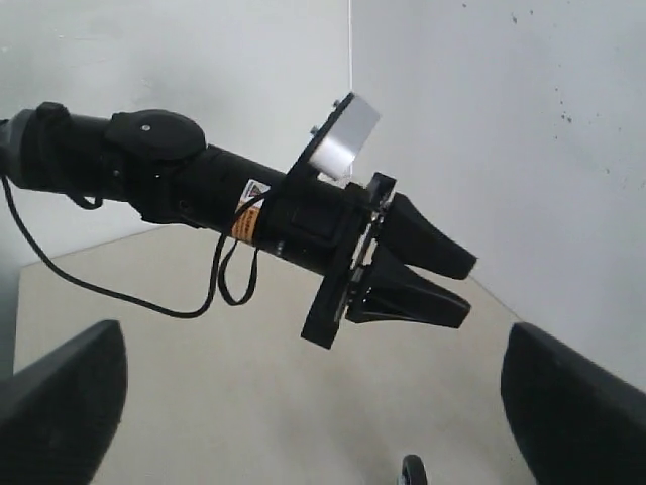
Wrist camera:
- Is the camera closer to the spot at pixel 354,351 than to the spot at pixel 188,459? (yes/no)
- No
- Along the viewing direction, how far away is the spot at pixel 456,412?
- 638 millimetres
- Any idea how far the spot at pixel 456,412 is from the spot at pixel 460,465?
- 70 millimetres
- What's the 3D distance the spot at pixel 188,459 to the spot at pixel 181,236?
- 491 millimetres
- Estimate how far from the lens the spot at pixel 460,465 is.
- 580 millimetres
